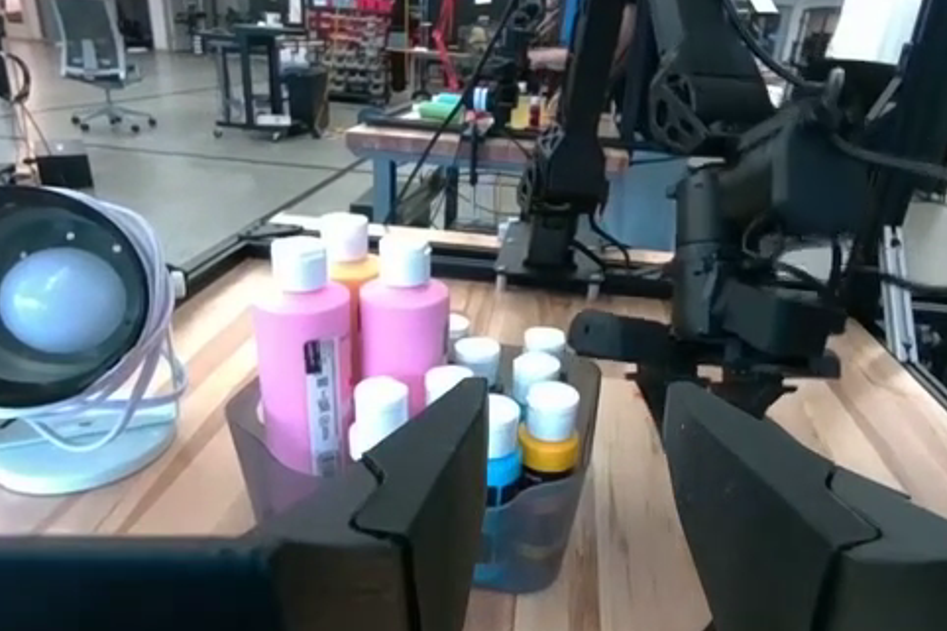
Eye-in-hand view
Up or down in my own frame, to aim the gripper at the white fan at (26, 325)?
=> Down.
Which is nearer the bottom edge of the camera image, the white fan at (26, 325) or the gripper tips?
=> The gripper tips.
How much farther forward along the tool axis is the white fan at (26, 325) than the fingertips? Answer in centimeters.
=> Around 20.7 cm.
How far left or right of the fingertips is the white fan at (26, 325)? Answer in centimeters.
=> Left by 26.8 cm.
